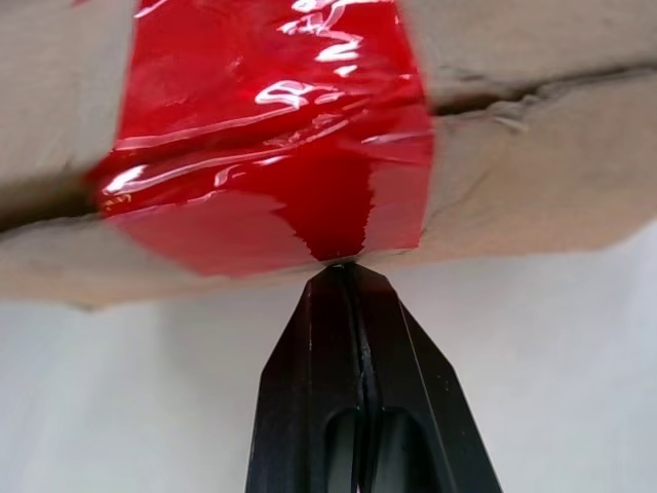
Assess if the point at (370, 263) is at a larger distance from the camera than the point at (447, 389). Return JSON.

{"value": true}

Compute the depth of the point at (403, 235) in camera coordinates. Report lengths in cm. Return JSON.

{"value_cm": 7.8}

i need the depth for the point at (426, 51)
Report lengths in cm. Return JSON.

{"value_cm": 5.7}

From the camera, how far is the point at (114, 26), in cm? Return JSON.

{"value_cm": 6.4}

